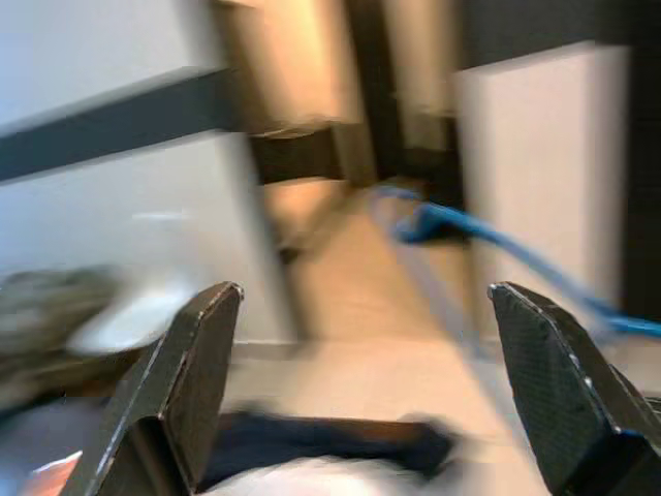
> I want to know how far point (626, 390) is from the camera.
7.0 cm
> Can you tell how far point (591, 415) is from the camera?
6.9 cm
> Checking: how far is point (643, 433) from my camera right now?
6.2 cm
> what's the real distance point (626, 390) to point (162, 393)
7.7 cm
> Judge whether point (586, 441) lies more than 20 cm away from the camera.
No
